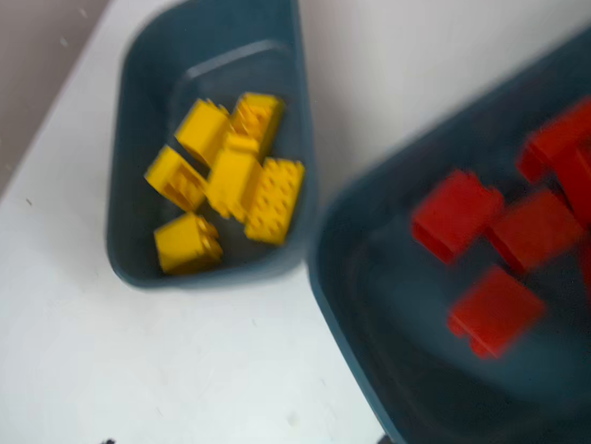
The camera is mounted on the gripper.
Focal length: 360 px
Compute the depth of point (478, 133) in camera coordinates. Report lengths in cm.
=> The camera is 23.9 cm from point (478, 133).
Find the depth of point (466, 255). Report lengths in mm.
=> Point (466, 255) sits about 252 mm away.
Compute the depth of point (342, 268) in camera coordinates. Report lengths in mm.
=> Point (342, 268) sits about 253 mm away.
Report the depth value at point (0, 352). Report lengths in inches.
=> The camera is 13.0 in from point (0, 352).
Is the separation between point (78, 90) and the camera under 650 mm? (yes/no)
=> Yes.
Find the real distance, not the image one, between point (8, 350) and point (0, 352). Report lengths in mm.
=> Close to 12 mm.
